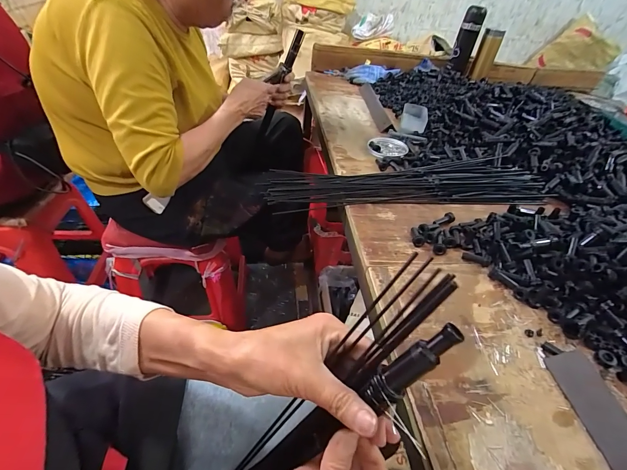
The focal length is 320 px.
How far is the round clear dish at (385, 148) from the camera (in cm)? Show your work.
Edge pixels: (367, 147), (408, 147)
True span ≈ 9.3 cm
Span in the image = 408 − 367 = 41 px
Depth = focal length × true span ÷ span in the image = 320 × 9.3 ÷ 41 = 72.6 cm
